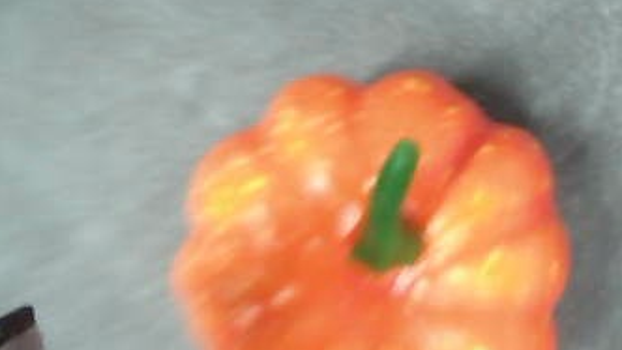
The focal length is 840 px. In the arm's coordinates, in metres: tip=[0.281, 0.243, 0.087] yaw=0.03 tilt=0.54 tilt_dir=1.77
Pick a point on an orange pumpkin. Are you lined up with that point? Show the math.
Orange pumpkin: pixel (371, 264)
Spot straight below the gripper: (350, 326)
Offset right in the picture ≈ 0.004 m
Offset up in the picture ≈ 0.011 m
Picture right, in the arm's axes = (cos(yaw), sin(yaw)) = (cos(0.03), sin(0.03)) = (1.000, 0.030)
Picture up, in the arm's axes = (-sin(yaw), cos(yaw)) = (-0.030, 1.000)
Move = offset right · picture right + offset up · picture up = 0.004 · (1.000, 0.030) + 0.011 · (-0.030, 1.000) = (0.004, 0.011) m
Goal = tip + move = (0.281, 0.243) + (0.004, 0.011) = (0.285, 0.254) m
Length of the move = √(0.004² + 0.011²) = 0.012 m
Lined up (within 0.02 m)? 0.012 < 0.02, so yes
